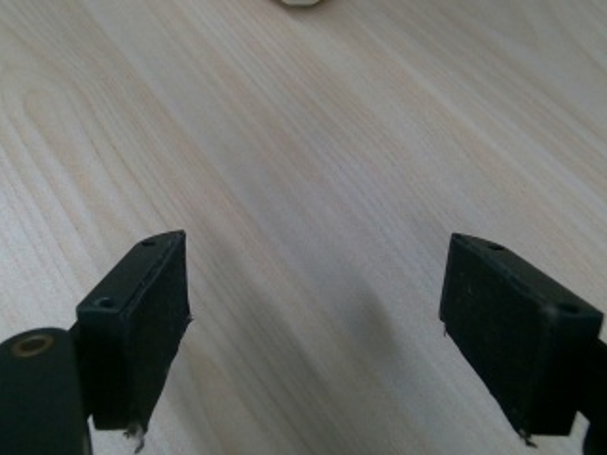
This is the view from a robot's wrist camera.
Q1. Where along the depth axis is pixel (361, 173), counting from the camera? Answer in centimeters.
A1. 14.4 cm

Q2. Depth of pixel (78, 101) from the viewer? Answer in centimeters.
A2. 13.9 cm

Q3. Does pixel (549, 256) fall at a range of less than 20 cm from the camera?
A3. yes

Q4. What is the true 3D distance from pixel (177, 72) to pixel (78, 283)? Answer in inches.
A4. 3.2 in

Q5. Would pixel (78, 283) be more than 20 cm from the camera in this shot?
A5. no

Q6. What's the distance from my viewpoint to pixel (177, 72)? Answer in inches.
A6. 5.8 in

